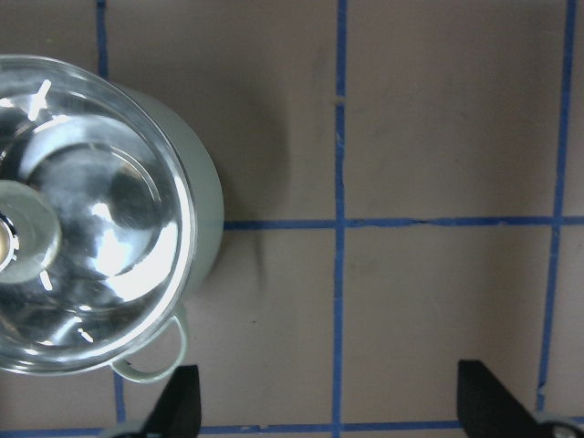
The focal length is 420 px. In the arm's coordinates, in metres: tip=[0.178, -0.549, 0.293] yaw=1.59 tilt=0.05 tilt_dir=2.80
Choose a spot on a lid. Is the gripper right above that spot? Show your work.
Lid: at (98, 232)
Where the gripper would land: (301, 255)
Offset right in the image ≈ -0.194 m
Offset up in the image ≈ 0.036 m
Image right, in the arm's axes = (cos(yaw), sin(yaw)) = (cos(1.59), sin(1.59)) = (-0.019, 1.000)
Image up, in the arm's axes = (-sin(yaw), cos(yaw)) = (-1.000, -0.019)
Move = offset right × image right + offset up × image up = -0.194 × (-0.019, 1.000) + 0.036 × (-1.000, -0.019) = (-0.032, -0.195) m
New position = tip + move = (0.178, -0.549) + (-0.032, -0.195) = (0.146, -0.744) m
Length of the move = √((-0.032)² + (-0.195)²) = 0.198 m
Lined up (within 0.02 m)? 0.198 ≥ 0.02, so no
